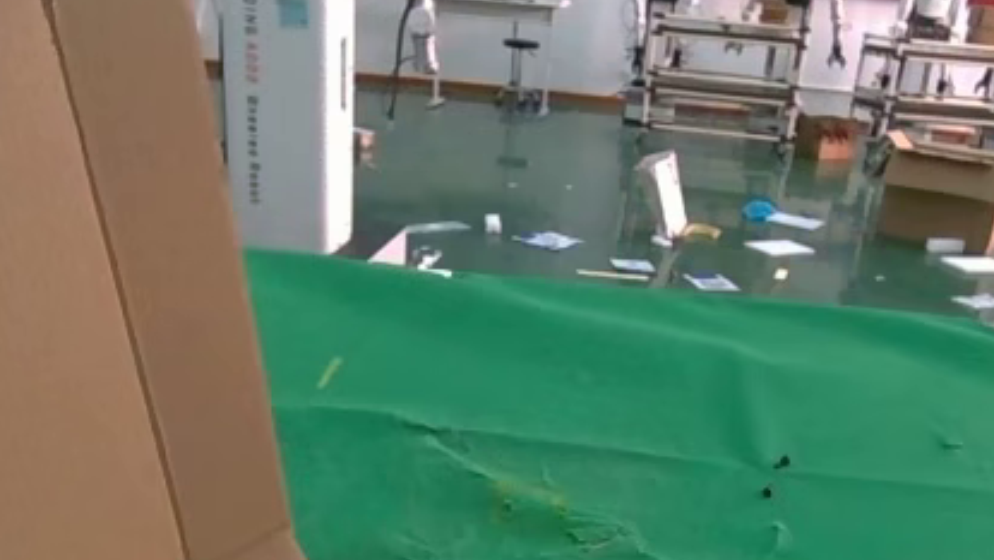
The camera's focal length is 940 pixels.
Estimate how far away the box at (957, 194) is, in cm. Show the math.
Actual size ≈ 39.5 cm
Edge pixels: (950, 237), (966, 150)
Apparent size = √((966 − 950)² + (237 − 150)²) = 88 px
Depth = focal length × actual size ÷ apparent size = 940 × 39.5 ÷ 88 = 421.9 cm
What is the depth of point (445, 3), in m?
6.453
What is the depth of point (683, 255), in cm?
389.1
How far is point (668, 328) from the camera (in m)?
0.743
